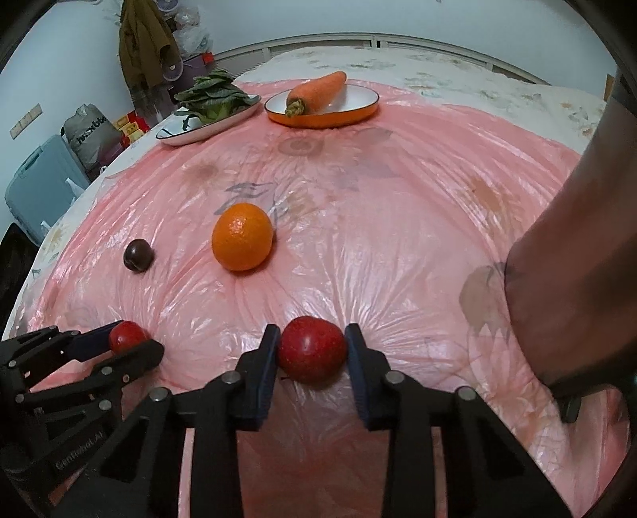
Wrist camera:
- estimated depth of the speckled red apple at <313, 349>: 10 centimetres.
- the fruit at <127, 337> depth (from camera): 12 centimetres.
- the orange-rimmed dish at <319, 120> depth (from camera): 26 centimetres.
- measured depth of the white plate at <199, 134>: 28 centimetres.
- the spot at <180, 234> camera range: 18 centimetres.
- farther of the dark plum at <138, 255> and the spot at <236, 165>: The spot at <236, 165>.
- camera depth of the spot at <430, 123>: 25 centimetres.
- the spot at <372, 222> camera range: 16 centimetres.
